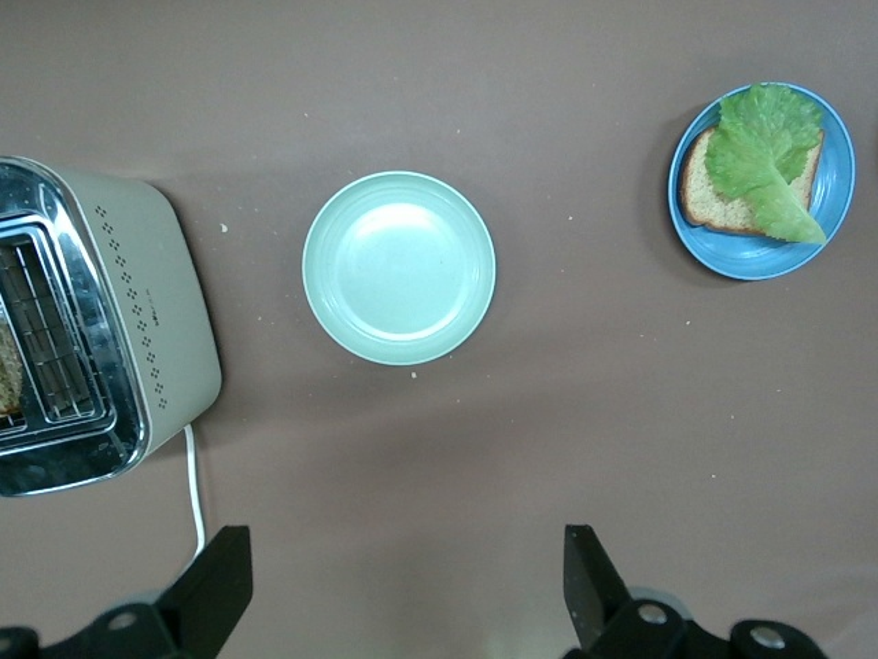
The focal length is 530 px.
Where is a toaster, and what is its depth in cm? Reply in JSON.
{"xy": [111, 363], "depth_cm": 39.4}
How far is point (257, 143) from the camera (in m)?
0.541
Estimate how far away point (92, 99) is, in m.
0.526
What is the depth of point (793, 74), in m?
0.550
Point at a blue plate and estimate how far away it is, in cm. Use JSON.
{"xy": [398, 261], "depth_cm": 56.3}
